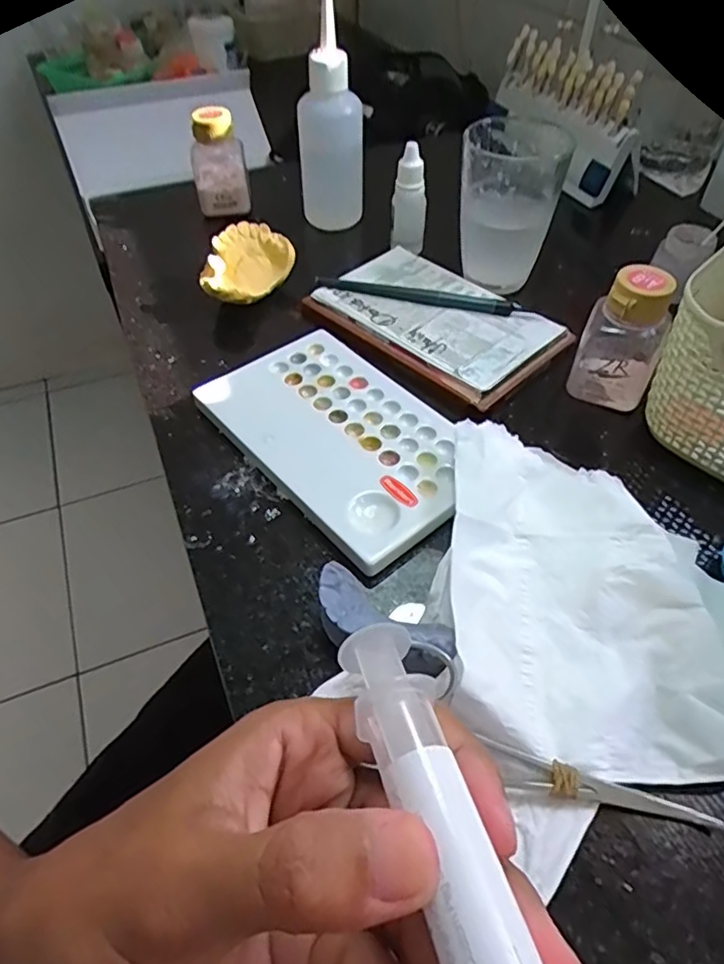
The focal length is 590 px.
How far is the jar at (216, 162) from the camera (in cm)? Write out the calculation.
Endpoints: (209, 106), (226, 217)
Physical span ≈ 8.9 cm
Span in the image = √((226 - 209)² + (217 - 106)²) = 112 px
Depth = focal length × physical span / span in the image = 590 × 8.9 / 112 = 46.9 cm
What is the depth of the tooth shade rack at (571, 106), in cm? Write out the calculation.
Endpoints: (586, 48), (586, 207)
Physical span ≈ 13.9 cm
Span in the image = 207 - 48 = 159 px
Depth = focal length × physical span / span in the image = 590 × 13.9 / 159 = 51.6 cm
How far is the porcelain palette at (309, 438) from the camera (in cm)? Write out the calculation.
Endpoints: (256, 359), (433, 532)
Physical span ≈ 13.3 cm
Span in the image = √((433 - 256)² + (532 - 359)²) = 248 px
Depth = focal length × physical span / span in the image = 590 × 13.3 / 248 = 31.6 cm
